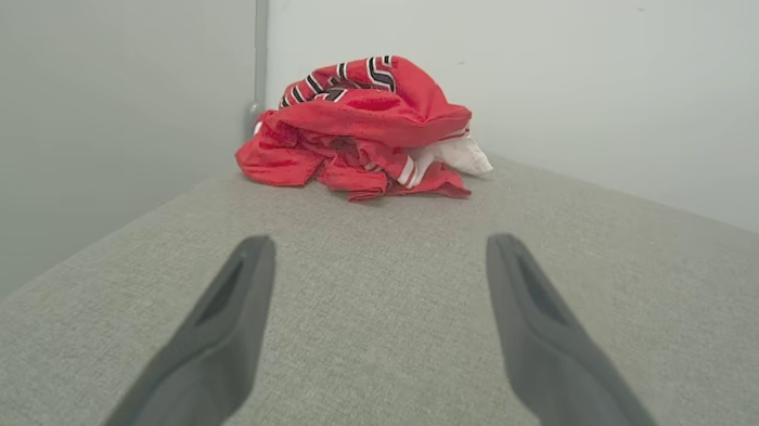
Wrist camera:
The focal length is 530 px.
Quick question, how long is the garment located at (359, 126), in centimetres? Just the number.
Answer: 18
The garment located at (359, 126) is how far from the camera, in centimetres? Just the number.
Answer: 40
